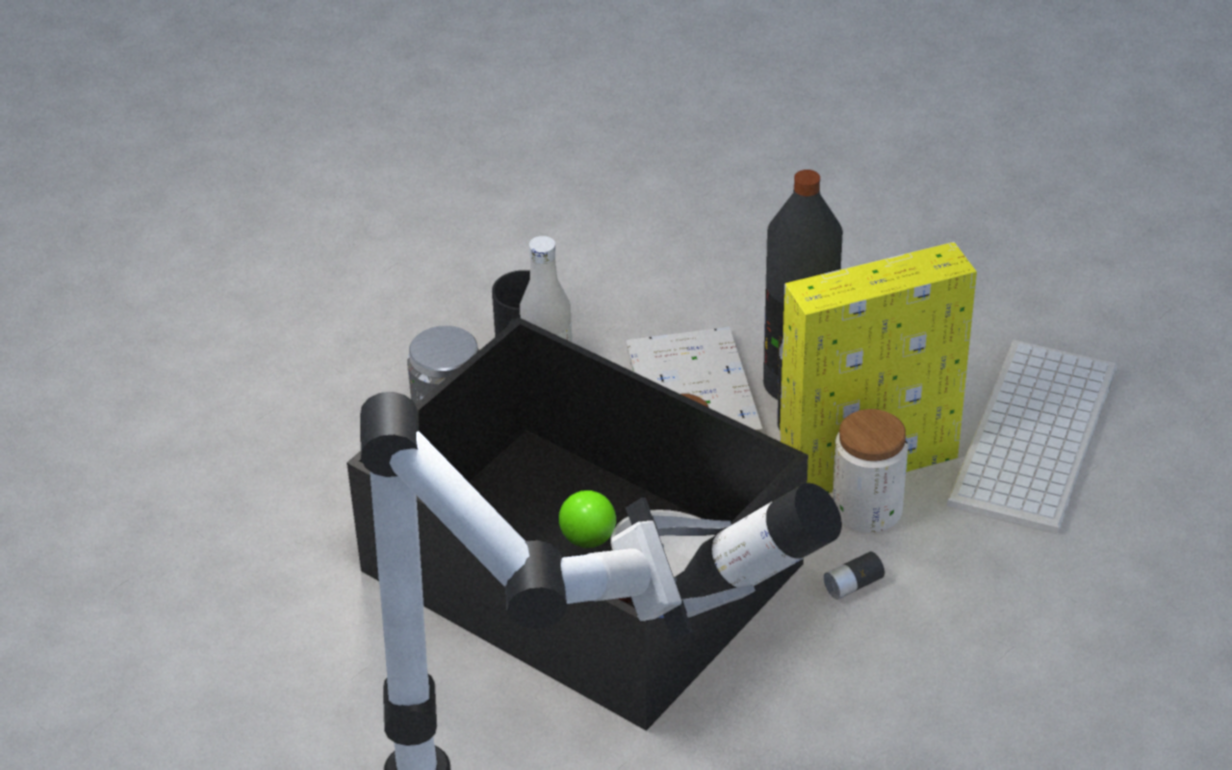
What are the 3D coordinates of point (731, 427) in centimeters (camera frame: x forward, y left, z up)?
(262.7, -12.6, -4.7)

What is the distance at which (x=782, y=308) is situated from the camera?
280.7 centimetres

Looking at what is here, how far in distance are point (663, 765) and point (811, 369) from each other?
47.1cm

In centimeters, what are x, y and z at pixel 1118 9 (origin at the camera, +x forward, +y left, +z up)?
(353.2, -74.2, 55.5)

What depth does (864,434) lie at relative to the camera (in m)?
2.670

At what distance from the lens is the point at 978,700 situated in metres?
2.545

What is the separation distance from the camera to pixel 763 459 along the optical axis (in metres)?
2.623

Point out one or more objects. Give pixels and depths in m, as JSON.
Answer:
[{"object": "jar", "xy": [870, 470], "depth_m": 2.661}, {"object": "bottle", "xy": [762, 543], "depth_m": 2.227}]

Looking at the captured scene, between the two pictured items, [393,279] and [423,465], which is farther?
[393,279]

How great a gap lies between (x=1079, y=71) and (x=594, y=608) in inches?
53.54

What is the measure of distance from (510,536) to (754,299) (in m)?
1.015

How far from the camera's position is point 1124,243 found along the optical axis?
3118 mm

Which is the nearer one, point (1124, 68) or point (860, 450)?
point (860, 450)

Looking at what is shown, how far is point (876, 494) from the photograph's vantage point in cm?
268.6

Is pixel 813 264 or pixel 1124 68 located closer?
pixel 813 264

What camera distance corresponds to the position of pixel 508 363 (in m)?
2.774

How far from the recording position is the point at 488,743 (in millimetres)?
2514

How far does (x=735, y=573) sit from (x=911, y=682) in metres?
0.393
